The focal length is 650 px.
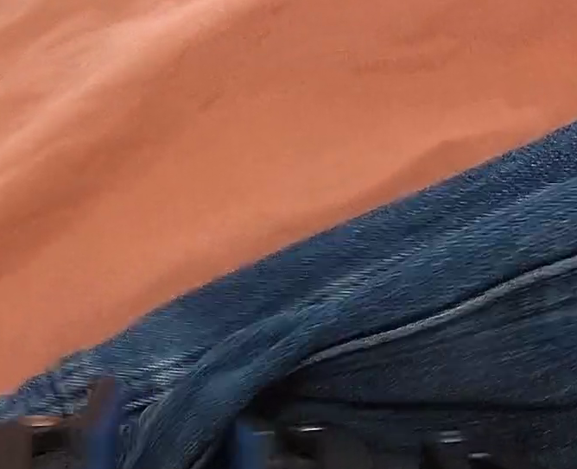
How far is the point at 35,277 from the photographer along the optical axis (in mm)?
208

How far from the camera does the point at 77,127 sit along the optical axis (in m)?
0.227

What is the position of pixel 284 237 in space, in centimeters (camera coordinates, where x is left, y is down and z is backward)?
(0.1, 0.1, -18.0)

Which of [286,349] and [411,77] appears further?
[411,77]

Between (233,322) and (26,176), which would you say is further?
(26,176)

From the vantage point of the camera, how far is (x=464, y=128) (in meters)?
0.177

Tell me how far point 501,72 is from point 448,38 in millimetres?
20

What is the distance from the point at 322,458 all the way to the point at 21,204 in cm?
17.4

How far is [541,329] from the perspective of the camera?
122 millimetres

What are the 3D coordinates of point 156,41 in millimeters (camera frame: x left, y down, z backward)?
(48, -73, -231)

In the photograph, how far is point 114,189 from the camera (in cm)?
21.6

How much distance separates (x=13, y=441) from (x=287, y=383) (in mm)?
60

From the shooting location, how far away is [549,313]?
0.122 meters

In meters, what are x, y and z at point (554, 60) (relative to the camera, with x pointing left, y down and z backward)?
(-0.081, -0.051, -0.176)

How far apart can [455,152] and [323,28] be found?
0.066 m

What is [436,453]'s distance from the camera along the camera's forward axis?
9.1 centimetres

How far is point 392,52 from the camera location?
194 millimetres

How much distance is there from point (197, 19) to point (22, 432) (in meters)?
0.177

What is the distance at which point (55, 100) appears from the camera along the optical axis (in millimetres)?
242

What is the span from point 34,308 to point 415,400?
13.4 centimetres
